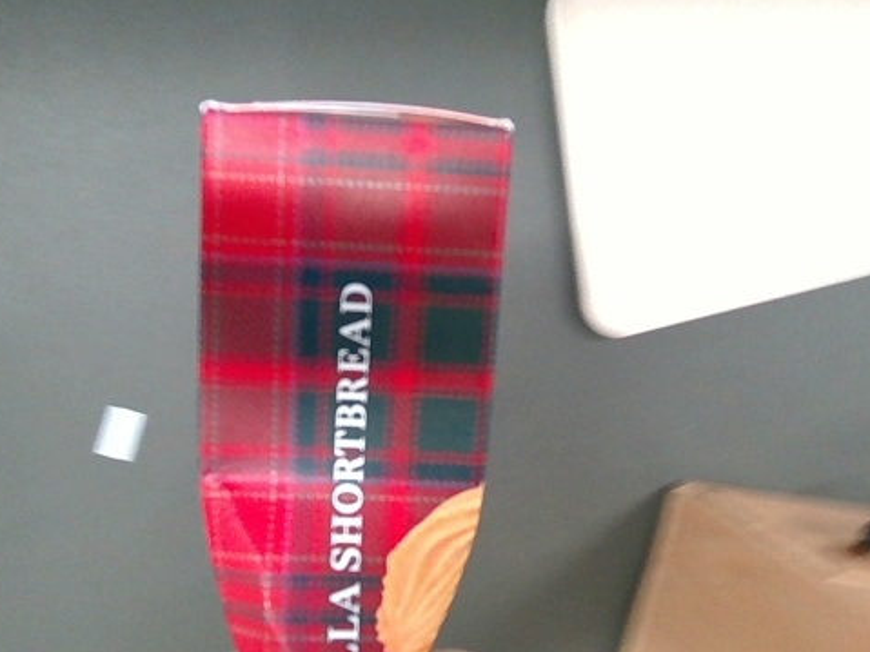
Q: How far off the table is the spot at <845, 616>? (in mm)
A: 192 mm
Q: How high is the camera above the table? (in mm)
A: 502 mm
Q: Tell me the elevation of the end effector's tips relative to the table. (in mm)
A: 359 mm
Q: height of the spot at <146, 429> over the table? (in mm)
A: 0 mm
